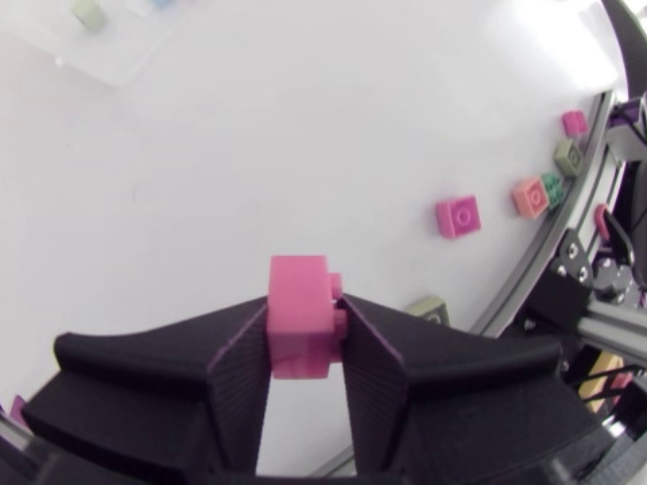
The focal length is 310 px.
Range to the green brick at (557, 185), in centimetres? Round it. Leave out the unit.
26
Range to the salmon brick at (529, 198), in centimetres? Round it. Leave out the unit.
25
Range to the pink duplo brick at (298, 291), in centimetres? Round it. Leave out the unit.
9
Range to the olive brick at (429, 310), in centimetres? Round it. Leave out the unit.
24
Range to the spot at (399, 68), in centimetres? Round it. Leave out the unit.
24
Range to the spot at (197, 46), in centimetres? Round it. Leave out the unit.
21
